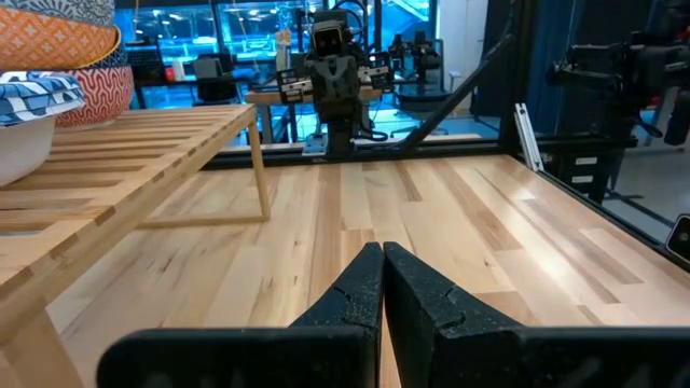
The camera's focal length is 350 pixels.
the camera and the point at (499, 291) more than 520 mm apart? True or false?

False

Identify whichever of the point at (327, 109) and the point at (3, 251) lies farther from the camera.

I'd go with the point at (327, 109).

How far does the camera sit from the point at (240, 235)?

About 486 mm.

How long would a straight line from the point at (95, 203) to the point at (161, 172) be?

It comes to 47 mm.

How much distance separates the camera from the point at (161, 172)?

215 mm from the camera.

